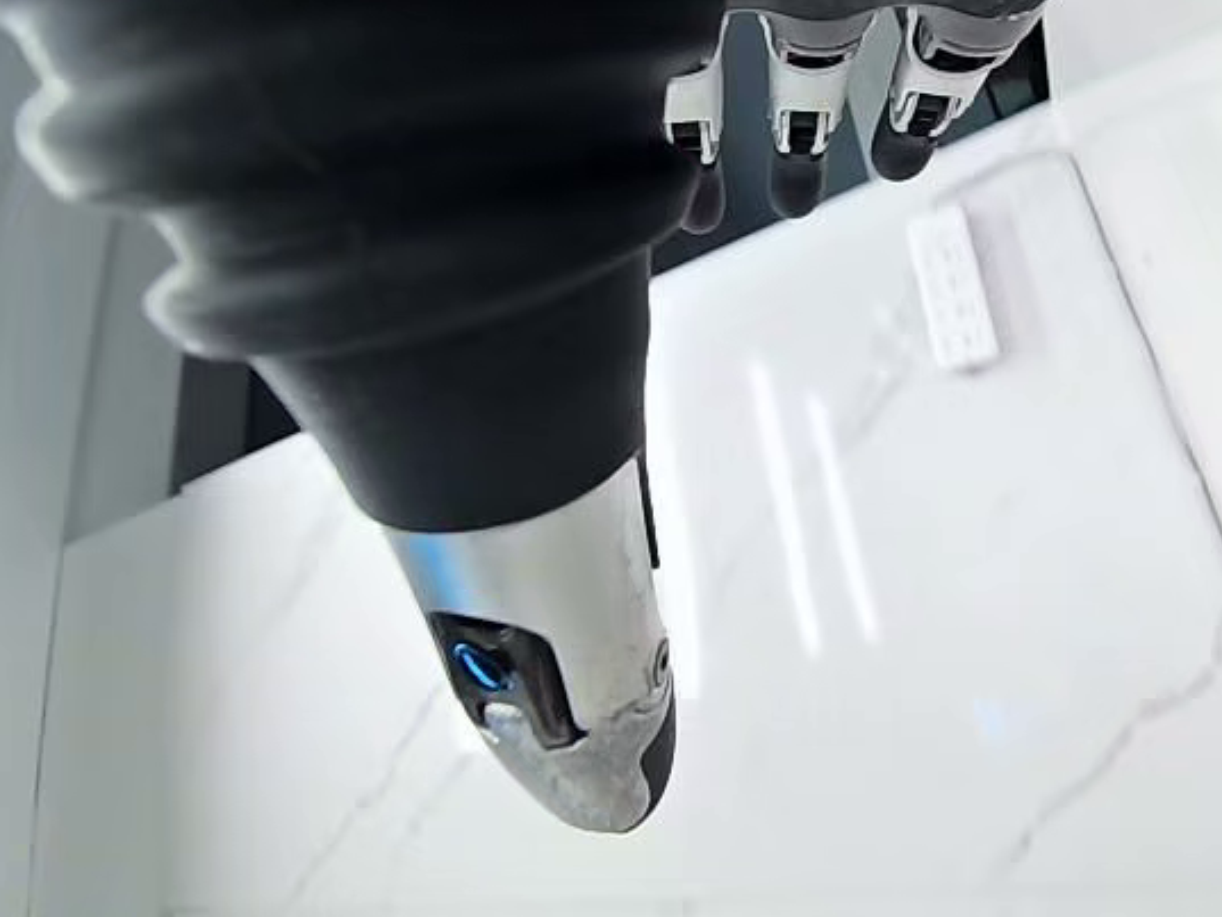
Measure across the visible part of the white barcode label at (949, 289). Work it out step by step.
Actual size: about 7.0 cm
Edges: (922, 296), (981, 282)
Size in the image = sqrt((981 - 922)^2 + (296 - 282)^2) = 61 px
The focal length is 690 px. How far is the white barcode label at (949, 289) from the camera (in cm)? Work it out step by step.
Distance = focal length * actual size / size in the image = 690 * 7.0 / 61 = 79.2 cm
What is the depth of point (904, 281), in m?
0.878
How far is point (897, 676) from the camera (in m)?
0.772
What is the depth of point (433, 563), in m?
0.062
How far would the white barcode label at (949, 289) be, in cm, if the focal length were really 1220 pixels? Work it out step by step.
Distance = focal length * actual size / size in the image = 1220 * 7.0 / 61 = 140.0 cm
